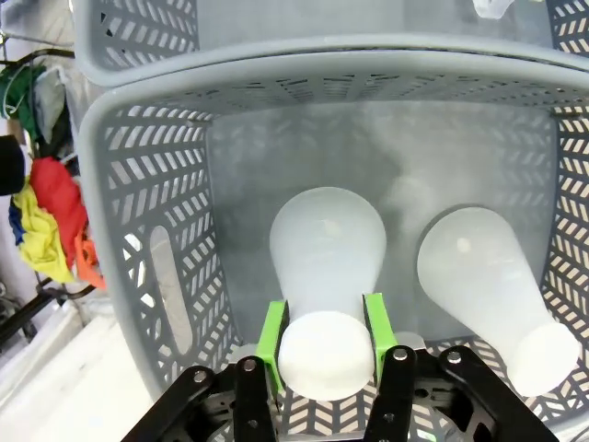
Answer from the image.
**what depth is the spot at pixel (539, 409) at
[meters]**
0.172m, roughly.

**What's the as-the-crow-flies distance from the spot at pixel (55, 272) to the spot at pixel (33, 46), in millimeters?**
I get 938mm.

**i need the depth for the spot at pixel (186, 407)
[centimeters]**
8.8cm, roughly.

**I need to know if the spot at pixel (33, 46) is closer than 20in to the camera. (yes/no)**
No.

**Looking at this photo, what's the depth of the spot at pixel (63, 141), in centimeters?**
It's about 102.6cm away.

